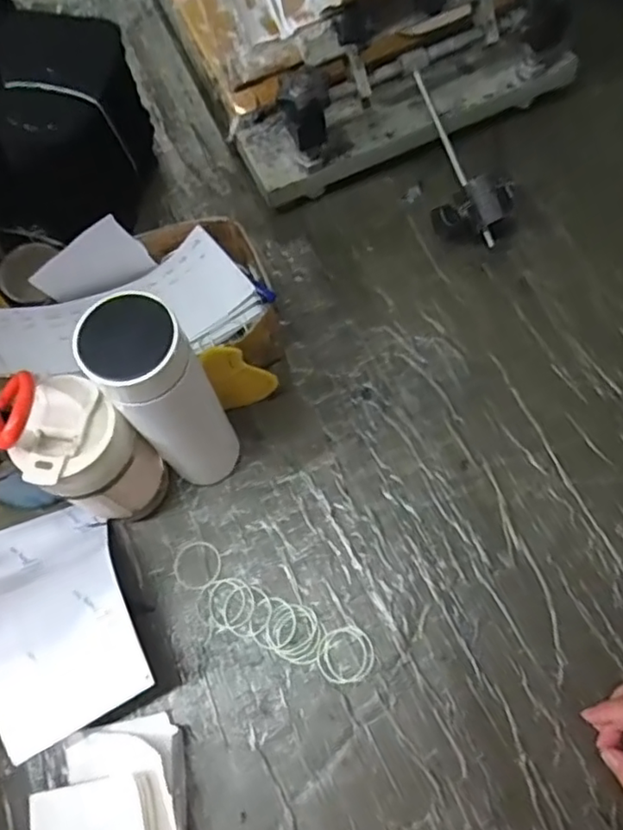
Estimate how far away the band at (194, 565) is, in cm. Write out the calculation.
Edge pixels: (197, 541), (197, 591)
True size ≈ 4.5 cm
Size in the image = 591 − 541 = 50 px
Focal length ≈ 620 px
Depth = focal length × true size / size in the image = 620 × 4.5 / 50 = 55.8 cm
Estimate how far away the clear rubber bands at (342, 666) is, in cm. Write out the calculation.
Edge pixels: (316, 658), (376, 658)
True size ≈ 5.0 cm
Size in the image = 376 − 316 = 60 px
Depth = focal length × true size / size in the image = 620 × 5.0 / 60 = 51.7 cm
